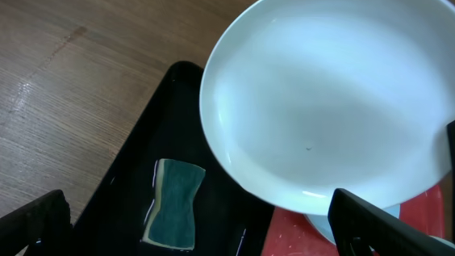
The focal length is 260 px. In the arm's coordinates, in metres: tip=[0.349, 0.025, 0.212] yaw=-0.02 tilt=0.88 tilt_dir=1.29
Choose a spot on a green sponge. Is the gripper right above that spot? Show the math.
Green sponge: pixel (169, 232)
Where the gripper would land: (139, 211)
Error right in the image ≈ 0.034 m
Error up in the image ≈ -0.022 m
Image right, in the arm's axes = (cos(yaw), sin(yaw)) = (cos(-0.02), sin(-0.02)) = (1.000, -0.020)
Image up, in the arm's axes = (-sin(yaw), cos(yaw)) = (0.020, 1.000)
Move = error right · image right + error up · image up = 0.034 · (1.000, -0.020) + (-0.022) · (0.020, 1.000) = (0.034, -0.023) m
Target = tip + move = (0.349, 0.025) + (0.034, -0.023) = (0.383, 0.002) m
Distance to move = √(0.034² + (-0.023)²) = 0.041 m
Lined up (within 0.02 m)? 0.041 ≥ 0.02, so no
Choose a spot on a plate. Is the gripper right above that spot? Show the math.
Plate: pixel (329, 95)
Where the gripper would land: (139, 211)
Error right in the image ≈ 0.113 m
Error up in the image ≈ 0.078 m
Image right, in the arm's axes = (cos(yaw), sin(yaw)) = (cos(-0.02), sin(-0.02)) = (1.000, -0.020)
Image up, in the arm's axes = (-sin(yaw), cos(yaw)) = (0.020, 1.000)
Move = error right · image right + error up · image up = 0.113 · (1.000, -0.020) + 0.078 · (0.020, 1.000) = (0.115, 0.076) m
Target = tip + move = (0.349, 0.025) + (0.115, 0.076) = (0.464, 0.101) m
Distance to move = √(0.115² + 0.076²) = 0.138 m
Lined up (within 0.02 m)? 0.138 ≥ 0.02, so no
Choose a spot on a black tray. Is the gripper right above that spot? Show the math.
Black tray: pixel (232, 215)
Where the gripper would land: (139, 211)
Error right in the image ≈ 0.113 m
Error up in the image ≈ -0.003 m
Image right, in the arm's axes = (cos(yaw), sin(yaw)) = (cos(-0.02), sin(-0.02)) = (1.000, -0.020)
Image up, in the arm's axes = (-sin(yaw), cos(yaw)) = (0.020, 1.000)
Move = error right · image right + error up · image up = 0.113 · (1.000, -0.020) + (-0.003) · (0.020, 1.000) = (0.113, -0.005) m
Target = tip + move = (0.349, 0.025) + (0.113, -0.005) = (0.462, 0.020) m
Distance to move = √(0.113² + (-0.005)²) = 0.113 m
Lined up (within 0.02 m)? 0.113 ≥ 0.02, so no
